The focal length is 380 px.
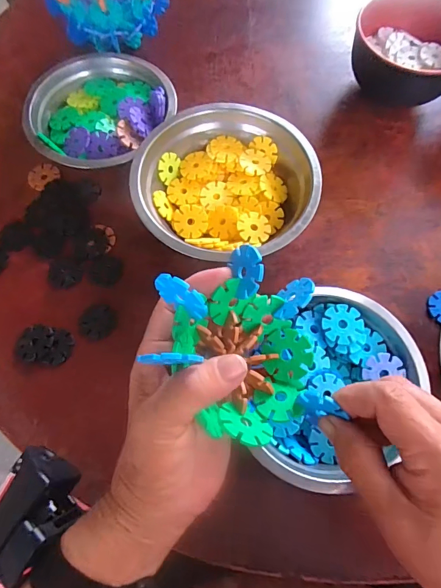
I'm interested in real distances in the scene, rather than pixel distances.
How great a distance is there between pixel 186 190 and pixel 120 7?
20.4 centimetres

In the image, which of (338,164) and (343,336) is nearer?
(343,336)

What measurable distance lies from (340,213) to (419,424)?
0.816 feet

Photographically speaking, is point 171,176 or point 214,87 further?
point 214,87

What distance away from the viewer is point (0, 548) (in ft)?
0.647

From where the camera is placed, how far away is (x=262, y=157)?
0.379 m

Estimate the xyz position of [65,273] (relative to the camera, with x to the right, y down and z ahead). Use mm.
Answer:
(-142, -19, 353)

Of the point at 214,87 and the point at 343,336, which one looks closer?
the point at 343,336

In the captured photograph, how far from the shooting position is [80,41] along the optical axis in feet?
1.348

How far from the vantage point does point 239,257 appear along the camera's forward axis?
0.758 ft

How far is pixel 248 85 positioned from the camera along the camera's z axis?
0.437 m

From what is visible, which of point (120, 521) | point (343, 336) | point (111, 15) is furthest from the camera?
point (111, 15)

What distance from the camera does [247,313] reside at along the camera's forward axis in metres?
0.242

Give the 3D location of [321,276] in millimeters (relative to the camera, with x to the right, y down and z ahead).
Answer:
(93, -16, 354)

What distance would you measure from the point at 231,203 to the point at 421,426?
0.256m

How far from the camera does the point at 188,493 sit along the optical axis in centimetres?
20.5

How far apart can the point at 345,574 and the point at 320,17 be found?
574 millimetres

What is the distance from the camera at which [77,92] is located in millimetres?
407

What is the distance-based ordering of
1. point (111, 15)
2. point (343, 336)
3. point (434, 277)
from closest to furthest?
point (343, 336)
point (434, 277)
point (111, 15)

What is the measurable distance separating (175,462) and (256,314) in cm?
9.8

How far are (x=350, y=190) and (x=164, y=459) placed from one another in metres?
0.315

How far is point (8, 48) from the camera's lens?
0.449 m

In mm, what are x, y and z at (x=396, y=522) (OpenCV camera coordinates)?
(82, 107, 179)
